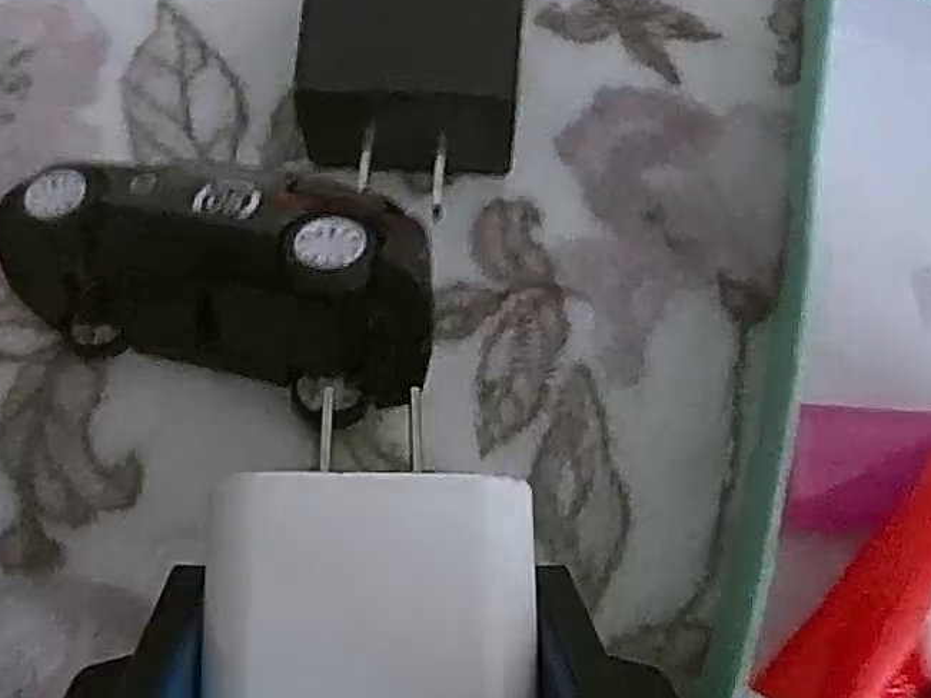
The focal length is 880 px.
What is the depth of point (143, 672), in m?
0.092
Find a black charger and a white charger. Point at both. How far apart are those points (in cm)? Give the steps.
Black charger: at (416, 52), depth ≈ 14.1 cm
White charger: at (373, 645), depth ≈ 10.1 cm
Difference across the image ≈ 8.6 cm
Depth difference = 14.1 − 10.1 = 4.0 cm
Total distance = √(difference across the image² + depth difference²) = √(8.6² + 4.0²) = 9.5 cm
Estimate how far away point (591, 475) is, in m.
0.139
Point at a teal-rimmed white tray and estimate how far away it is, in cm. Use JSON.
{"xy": [801, 278], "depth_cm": 11.8}
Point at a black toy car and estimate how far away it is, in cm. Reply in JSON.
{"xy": [223, 281], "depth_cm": 12.7}
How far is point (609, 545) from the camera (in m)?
0.134
